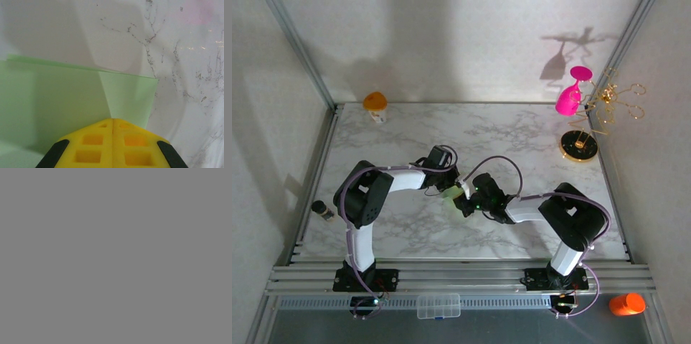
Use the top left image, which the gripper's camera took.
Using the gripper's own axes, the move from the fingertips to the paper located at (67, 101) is 2.4 centimetres left, 3.0 centimetres up and 1.2 centimetres back.
